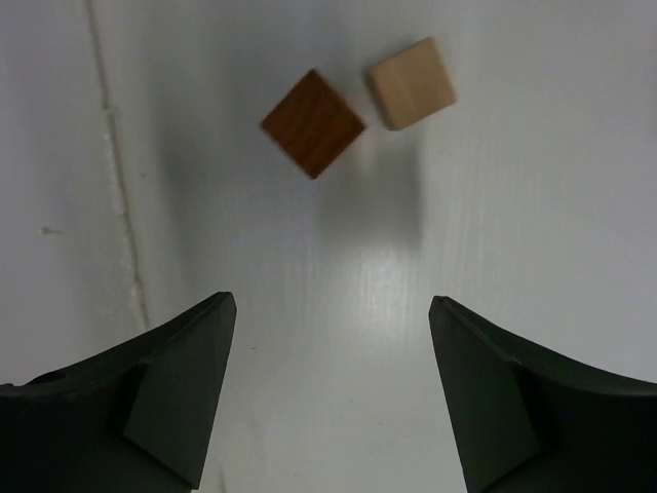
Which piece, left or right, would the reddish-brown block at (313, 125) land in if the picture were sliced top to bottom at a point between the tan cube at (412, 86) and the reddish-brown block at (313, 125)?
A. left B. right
A
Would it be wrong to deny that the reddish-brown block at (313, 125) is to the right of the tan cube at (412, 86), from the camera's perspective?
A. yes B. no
B
